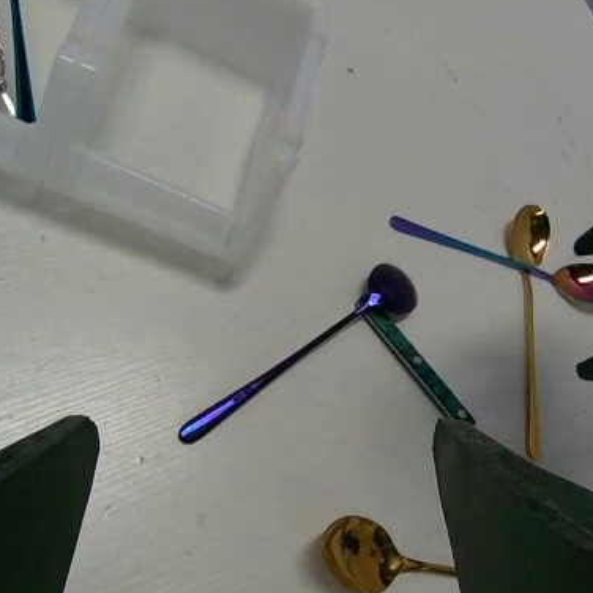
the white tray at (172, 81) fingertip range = 351 millimeters
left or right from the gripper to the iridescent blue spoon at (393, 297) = right
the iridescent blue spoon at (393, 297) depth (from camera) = 421 millimeters
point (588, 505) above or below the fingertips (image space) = below
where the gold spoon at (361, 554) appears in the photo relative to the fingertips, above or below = below
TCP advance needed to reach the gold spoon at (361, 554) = 51 millimeters
